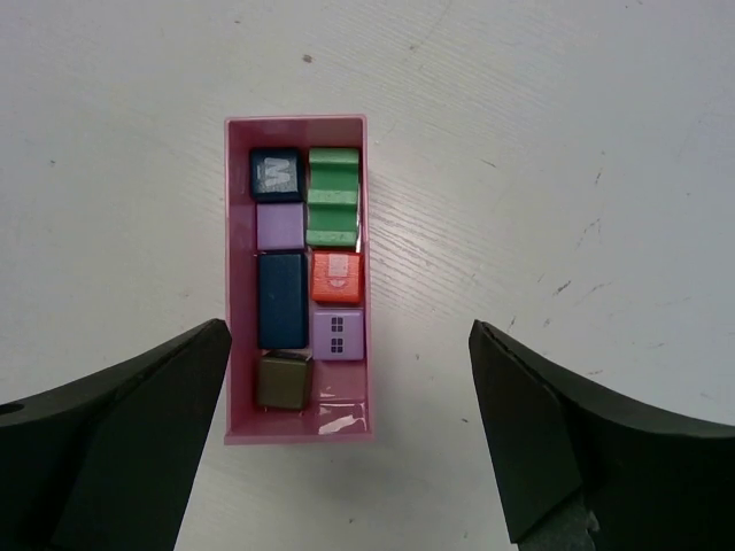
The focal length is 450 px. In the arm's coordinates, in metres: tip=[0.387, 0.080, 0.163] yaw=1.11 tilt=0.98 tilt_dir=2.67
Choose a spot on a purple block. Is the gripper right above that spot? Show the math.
Purple block: at (338, 338)
Going straight down, the gripper lands at: (355, 329)
Offset right in the image ≈ -0.009 m
Offset up in the image ≈ -0.006 m
Image right, in the arm's axes = (cos(yaw), sin(yaw)) = (cos(1.11), sin(1.11)) = (0.445, 0.896)
Image up, in the arm's axes = (-sin(yaw), cos(yaw)) = (-0.896, 0.445)
Move = offset right × image right + offset up × image up = -0.009 × (0.445, 0.896) + (-0.006) × (-0.896, 0.445) = (0.001, -0.011) m
New position = tip + move = (0.387, 0.080) + (0.001, -0.011) = (0.388, 0.069) m
Distance to move = √(0.001² + (-0.011)²) = 0.011 m
Lined up (within 0.02 m)? 0.011 < 0.02, so yes
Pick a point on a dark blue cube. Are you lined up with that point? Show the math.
Dark blue cube: at (281, 272)
Going straight down, the gripper lands at: (355, 329)
Offset right in the image ≈ -0.046 m
Offset up in the image ≈ 0.034 m
Image right, in the arm's axes = (cos(yaw), sin(yaw)) = (cos(1.11), sin(1.11)) = (0.445, 0.896)
Image up, in the arm's axes = (-sin(yaw), cos(yaw)) = (-0.896, 0.445)
Move = offset right × image right + offset up × image up = -0.046 × (0.445, 0.896) + 0.034 × (-0.896, 0.445) = (-0.051, -0.026) m
New position = tip + move = (0.387, 0.080) + (-0.051, -0.026) = (0.336, 0.054) m
Distance to move = √((-0.051)² + (-0.026)²) = 0.057 m
Lined up (within 0.02 m)? 0.057 ≥ 0.02, so no
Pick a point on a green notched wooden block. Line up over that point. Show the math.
Green notched wooden block: at (333, 198)
Going straight down, the gripper lands at: (355, 329)
Offset right in the image ≈ -0.013 m
Offset up in the image ≈ 0.077 m
Image right, in the arm's axes = (cos(yaw), sin(yaw)) = (cos(1.11), sin(1.11)) = (0.445, 0.896)
Image up, in the arm's axes = (-sin(yaw), cos(yaw)) = (-0.896, 0.445)
Move = offset right × image right + offset up × image up = -0.013 × (0.445, 0.896) + 0.077 × (-0.896, 0.445) = (-0.075, 0.023) m
New position = tip + move = (0.387, 0.080) + (-0.075, 0.023) = (0.312, 0.103) m
Distance to move = √((-0.075)² + 0.023²) = 0.078 m
Already lined up (within 0.02 m)? 0.078 ≥ 0.02, so no
